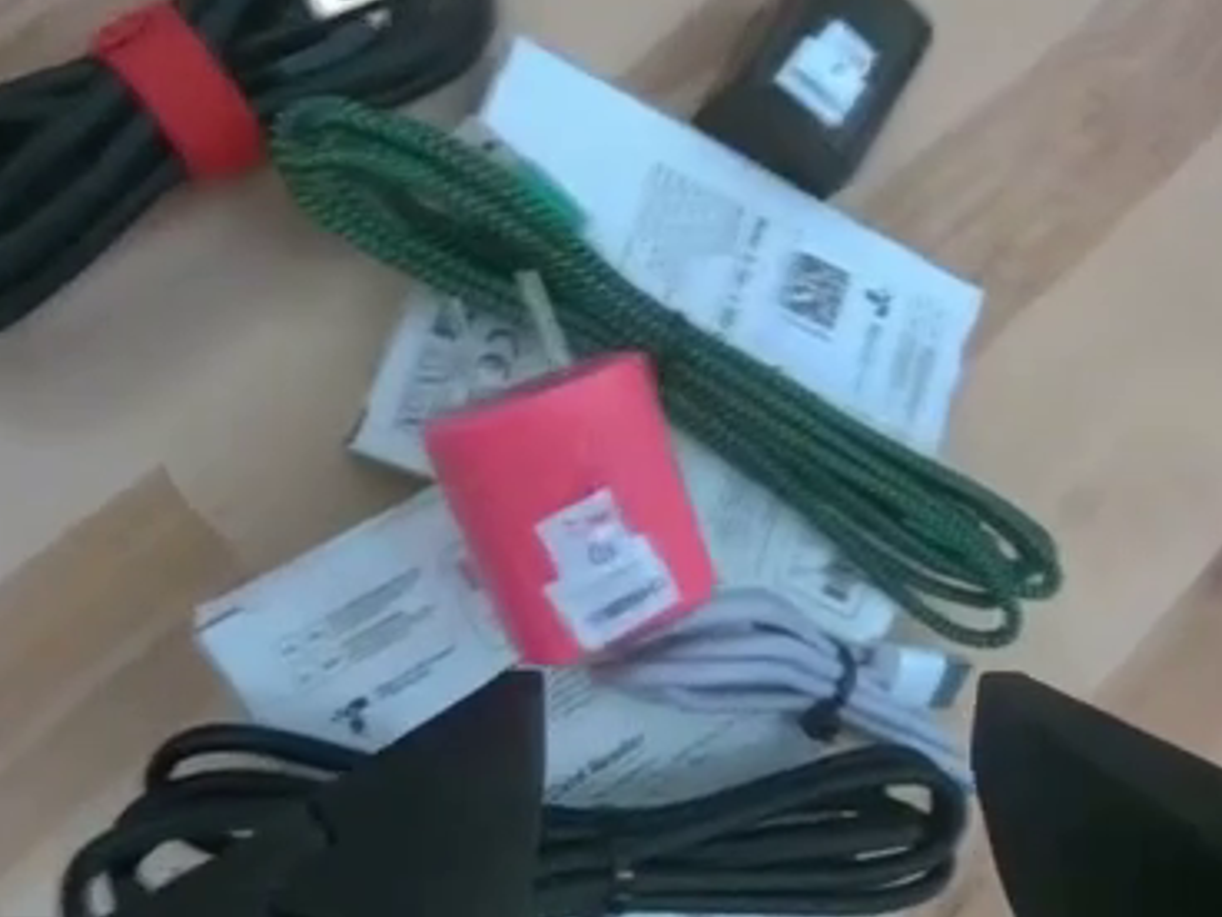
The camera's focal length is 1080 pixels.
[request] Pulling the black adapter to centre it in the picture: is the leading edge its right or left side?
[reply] left
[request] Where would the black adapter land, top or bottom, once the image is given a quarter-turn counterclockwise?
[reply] top
